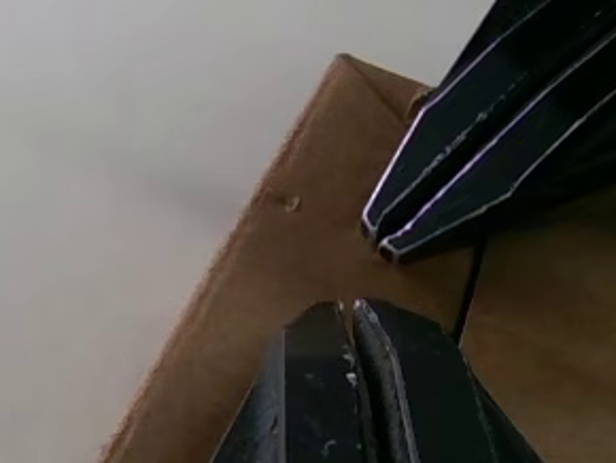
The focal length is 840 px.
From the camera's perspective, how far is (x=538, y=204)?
0.393 feet

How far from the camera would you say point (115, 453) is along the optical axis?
0.087 m

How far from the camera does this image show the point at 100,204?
0.615 ft

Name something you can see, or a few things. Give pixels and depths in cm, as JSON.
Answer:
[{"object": "box", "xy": [610, 370], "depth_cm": 11.3}]

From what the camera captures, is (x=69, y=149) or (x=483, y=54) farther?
(x=69, y=149)

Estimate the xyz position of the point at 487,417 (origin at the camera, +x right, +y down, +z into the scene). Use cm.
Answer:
(1.5, 1.5, 7.0)

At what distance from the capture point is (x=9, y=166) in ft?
0.620

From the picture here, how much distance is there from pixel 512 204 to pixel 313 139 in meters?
0.031

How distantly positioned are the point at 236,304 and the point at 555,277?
0.047 metres

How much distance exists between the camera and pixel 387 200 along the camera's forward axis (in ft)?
0.395

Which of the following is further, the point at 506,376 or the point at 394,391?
the point at 506,376

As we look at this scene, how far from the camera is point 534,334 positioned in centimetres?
11.3

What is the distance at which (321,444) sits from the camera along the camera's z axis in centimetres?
6.6

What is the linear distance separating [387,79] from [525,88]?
26 mm

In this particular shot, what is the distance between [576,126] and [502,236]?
0.019 meters

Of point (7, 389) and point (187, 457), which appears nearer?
point (187, 457)

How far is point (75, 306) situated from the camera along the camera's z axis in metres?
0.166

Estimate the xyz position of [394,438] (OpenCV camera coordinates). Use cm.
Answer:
(0.7, 1.7, 6.8)
